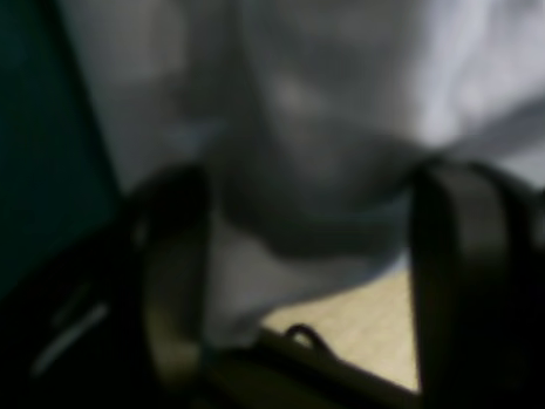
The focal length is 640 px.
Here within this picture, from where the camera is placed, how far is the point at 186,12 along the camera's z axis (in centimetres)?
11.1

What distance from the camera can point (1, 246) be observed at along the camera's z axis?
0.106 meters

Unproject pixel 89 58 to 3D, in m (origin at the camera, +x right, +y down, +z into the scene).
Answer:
(-0.029, -0.023, 0.108)

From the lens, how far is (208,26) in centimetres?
11.2

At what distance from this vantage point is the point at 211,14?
11.2 centimetres

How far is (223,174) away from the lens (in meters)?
0.119

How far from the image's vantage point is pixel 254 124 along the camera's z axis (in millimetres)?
115

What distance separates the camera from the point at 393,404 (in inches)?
7.92

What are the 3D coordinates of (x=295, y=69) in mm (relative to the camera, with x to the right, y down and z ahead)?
(5, -23, 114)

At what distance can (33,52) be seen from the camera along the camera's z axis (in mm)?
107

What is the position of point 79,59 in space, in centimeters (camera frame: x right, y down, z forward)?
(-3.1, -2.3, 10.9)

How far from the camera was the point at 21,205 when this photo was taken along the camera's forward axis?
0.353ft
